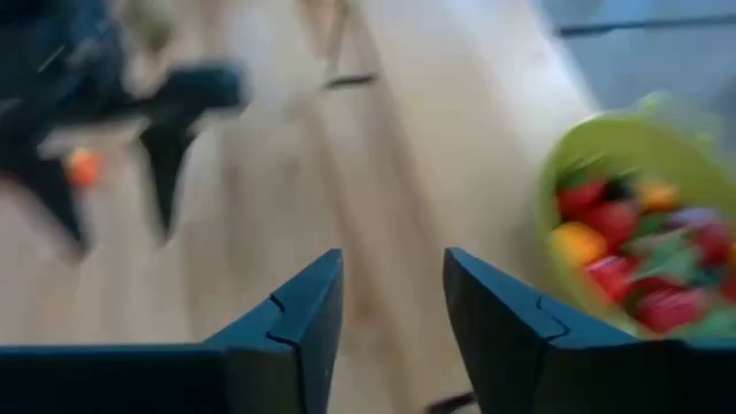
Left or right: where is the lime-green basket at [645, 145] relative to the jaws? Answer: right
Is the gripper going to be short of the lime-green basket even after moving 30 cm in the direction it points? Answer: no
